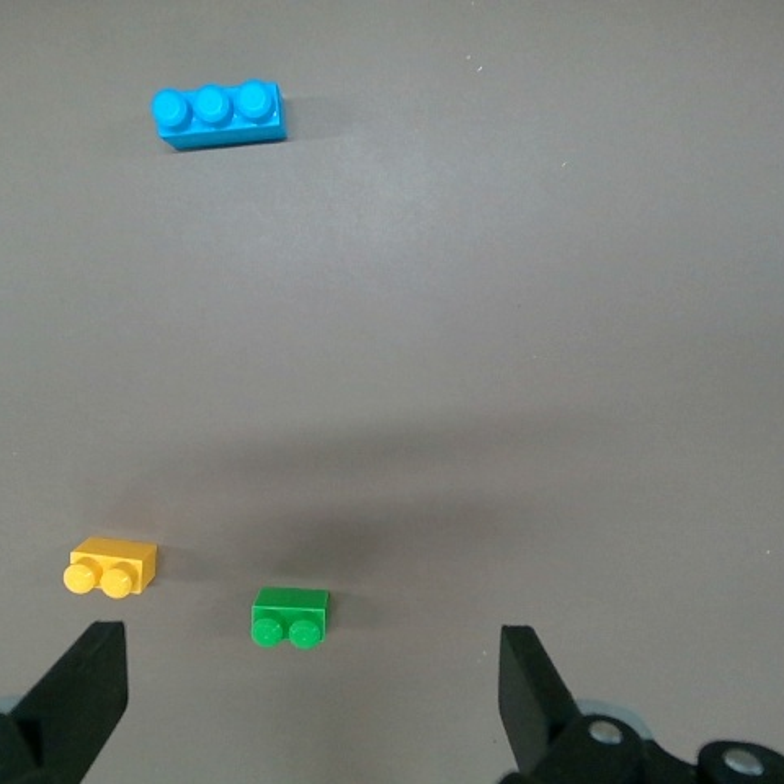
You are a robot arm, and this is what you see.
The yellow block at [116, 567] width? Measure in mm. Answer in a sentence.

The yellow block at [116, 567] is roughly 73 mm across.

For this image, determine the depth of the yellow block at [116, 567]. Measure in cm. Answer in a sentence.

Seen from the camera, the yellow block at [116, 567] lies at a depth of 53.2 cm.

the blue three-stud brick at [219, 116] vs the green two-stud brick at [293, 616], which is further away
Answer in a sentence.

Between the blue three-stud brick at [219, 116] and the green two-stud brick at [293, 616], the object deeper in the scene is the green two-stud brick.

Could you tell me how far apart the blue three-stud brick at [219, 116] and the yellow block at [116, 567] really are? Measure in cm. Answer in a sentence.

The estimated distance from the yellow block at [116, 567] to the blue three-stud brick at [219, 116] is 37.1 cm.

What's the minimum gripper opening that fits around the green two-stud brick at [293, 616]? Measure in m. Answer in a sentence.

The true width of the green two-stud brick at [293, 616] is 0.065 m.

